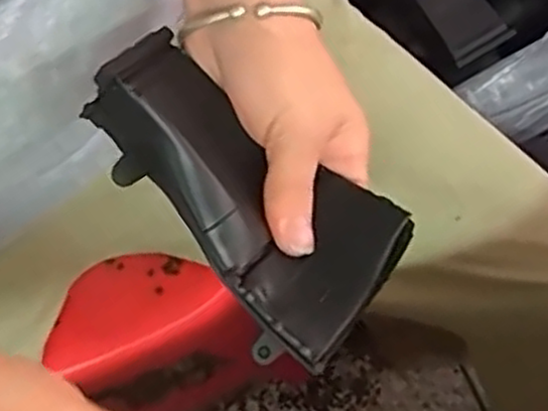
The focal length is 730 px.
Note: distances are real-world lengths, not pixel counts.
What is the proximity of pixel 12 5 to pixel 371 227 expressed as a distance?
16.9 cm

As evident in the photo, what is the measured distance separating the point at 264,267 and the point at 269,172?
40 mm

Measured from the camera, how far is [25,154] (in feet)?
1.125

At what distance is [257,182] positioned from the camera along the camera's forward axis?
1.020ft

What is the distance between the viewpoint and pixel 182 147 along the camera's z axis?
28.4cm

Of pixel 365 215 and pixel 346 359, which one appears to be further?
pixel 346 359

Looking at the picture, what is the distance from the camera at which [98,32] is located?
326mm

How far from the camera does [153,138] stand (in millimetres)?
287

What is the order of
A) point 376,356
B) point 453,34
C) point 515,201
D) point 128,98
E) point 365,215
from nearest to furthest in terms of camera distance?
point 128,98 < point 365,215 < point 515,201 < point 453,34 < point 376,356

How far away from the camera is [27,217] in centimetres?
38.9

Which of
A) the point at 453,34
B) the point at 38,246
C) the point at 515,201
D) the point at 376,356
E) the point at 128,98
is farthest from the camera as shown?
the point at 376,356

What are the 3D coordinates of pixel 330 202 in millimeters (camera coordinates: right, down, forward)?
(24, -1, 316)

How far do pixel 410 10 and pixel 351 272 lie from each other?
1.038 ft

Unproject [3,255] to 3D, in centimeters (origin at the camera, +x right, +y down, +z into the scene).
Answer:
(-14.4, 2.7, 38.6)

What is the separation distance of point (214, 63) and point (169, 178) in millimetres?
53

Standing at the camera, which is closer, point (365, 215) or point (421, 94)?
point (365, 215)

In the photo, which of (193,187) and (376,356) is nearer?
(193,187)

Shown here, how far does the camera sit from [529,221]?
46.8cm

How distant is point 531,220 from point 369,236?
20.1 cm

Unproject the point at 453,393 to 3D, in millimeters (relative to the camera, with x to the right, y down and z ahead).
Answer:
(216, 226, 892)

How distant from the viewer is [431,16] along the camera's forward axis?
553mm

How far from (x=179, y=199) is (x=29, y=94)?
81 millimetres

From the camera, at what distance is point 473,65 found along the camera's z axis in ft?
1.916
